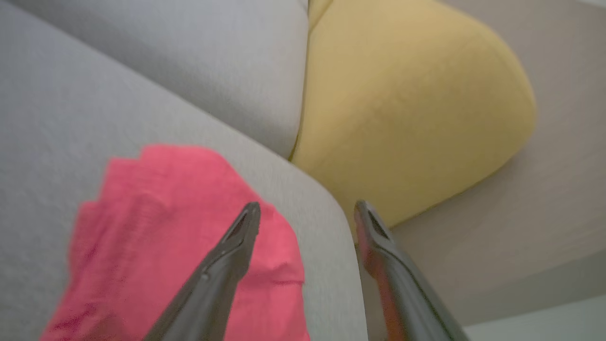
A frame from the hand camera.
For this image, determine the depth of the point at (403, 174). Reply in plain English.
It's roughly 461 millimetres from the lens.

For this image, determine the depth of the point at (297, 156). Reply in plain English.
It's roughly 501 millimetres from the lens.

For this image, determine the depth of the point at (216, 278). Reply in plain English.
It's roughly 73 millimetres from the lens.

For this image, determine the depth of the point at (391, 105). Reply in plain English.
It's roughly 369 millimetres from the lens.

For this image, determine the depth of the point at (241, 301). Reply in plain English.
It's roughly 160 millimetres from the lens.

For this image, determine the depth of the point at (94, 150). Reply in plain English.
It's roughly 175 millimetres from the lens.

